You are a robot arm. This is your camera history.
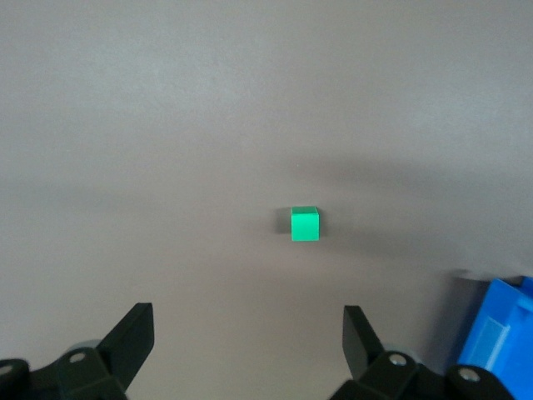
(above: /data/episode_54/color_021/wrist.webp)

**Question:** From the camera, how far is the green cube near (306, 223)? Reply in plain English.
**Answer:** The image puts the green cube near (306, 223) at a depth of 39.6cm.

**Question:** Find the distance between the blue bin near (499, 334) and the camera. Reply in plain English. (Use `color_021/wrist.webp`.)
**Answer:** The depth of the blue bin near (499, 334) is 39.7cm.

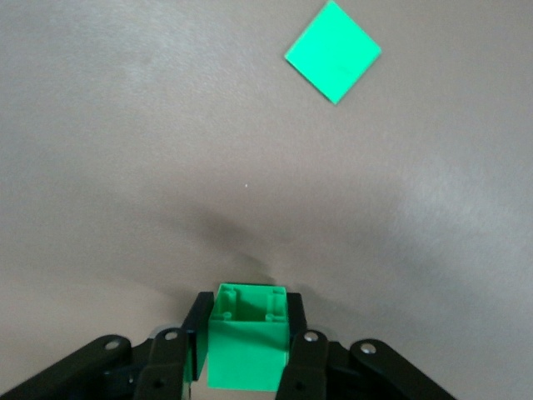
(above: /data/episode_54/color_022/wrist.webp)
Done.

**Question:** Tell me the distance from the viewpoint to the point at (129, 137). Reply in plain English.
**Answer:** The point at (129, 137) has a depth from the camera of 15.2cm.

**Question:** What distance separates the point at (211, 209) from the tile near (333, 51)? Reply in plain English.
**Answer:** From the point at (211, 209) to the tile near (333, 51) it is 9.3cm.

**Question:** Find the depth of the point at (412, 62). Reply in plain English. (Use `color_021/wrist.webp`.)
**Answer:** Relative to the camera, the point at (412, 62) sits at a depth of 37.8cm.

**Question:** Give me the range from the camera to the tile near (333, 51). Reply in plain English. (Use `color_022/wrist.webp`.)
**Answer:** The distance between the lens and the tile near (333, 51) is 14.5cm.

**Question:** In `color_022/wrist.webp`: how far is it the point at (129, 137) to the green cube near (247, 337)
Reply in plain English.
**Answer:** Between the point at (129, 137) and the green cube near (247, 337), the distance is 10.5cm.

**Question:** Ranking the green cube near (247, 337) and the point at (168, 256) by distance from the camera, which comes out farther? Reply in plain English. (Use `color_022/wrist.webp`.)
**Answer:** Between the green cube near (247, 337) and the point at (168, 256), the greater distance from the camera belongs to the point at (168, 256).

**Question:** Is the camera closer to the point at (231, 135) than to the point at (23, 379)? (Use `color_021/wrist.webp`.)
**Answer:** No

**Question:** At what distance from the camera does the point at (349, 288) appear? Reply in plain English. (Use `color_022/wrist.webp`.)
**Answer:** The depth of the point at (349, 288) is 16.7cm.

